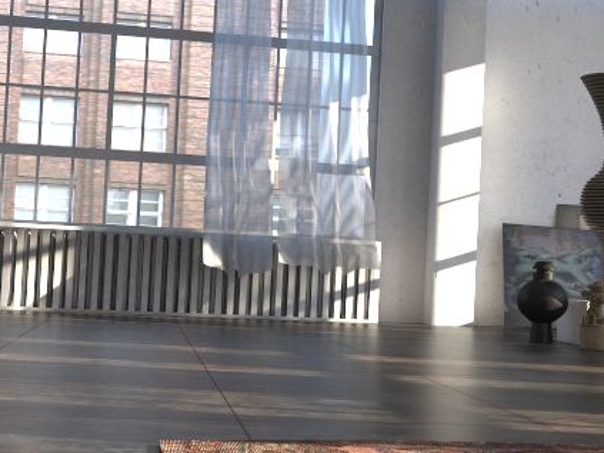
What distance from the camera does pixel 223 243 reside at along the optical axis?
1281cm

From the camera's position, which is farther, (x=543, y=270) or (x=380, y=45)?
(x=380, y=45)

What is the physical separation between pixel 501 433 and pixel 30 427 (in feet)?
5.03

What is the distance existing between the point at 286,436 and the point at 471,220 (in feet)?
31.5

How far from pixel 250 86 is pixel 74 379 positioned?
7.98 m

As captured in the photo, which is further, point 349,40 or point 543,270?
point 349,40

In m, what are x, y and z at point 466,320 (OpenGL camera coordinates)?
(1.75, -1.00, -13.34)

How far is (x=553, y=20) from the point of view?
1395 cm

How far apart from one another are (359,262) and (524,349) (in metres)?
3.38

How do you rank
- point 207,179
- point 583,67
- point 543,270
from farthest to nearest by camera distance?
point 583,67 > point 207,179 > point 543,270

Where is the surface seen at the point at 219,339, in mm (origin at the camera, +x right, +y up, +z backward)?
(-586, -808, -9141)

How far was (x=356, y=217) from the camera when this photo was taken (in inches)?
509

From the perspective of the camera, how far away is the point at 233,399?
16.6 feet

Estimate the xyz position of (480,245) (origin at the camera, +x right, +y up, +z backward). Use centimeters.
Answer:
(196, -20, -1377)

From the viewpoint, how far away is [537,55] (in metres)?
13.9

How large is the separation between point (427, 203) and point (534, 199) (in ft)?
4.01

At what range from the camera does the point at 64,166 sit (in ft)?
43.3

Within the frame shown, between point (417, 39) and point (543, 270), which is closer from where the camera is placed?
point (543, 270)

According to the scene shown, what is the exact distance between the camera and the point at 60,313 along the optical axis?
12.4 m

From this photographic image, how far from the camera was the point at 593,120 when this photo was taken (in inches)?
550

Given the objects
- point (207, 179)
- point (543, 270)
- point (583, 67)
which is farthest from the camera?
point (583, 67)

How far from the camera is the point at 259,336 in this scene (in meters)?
9.73

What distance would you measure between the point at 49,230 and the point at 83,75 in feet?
5.48
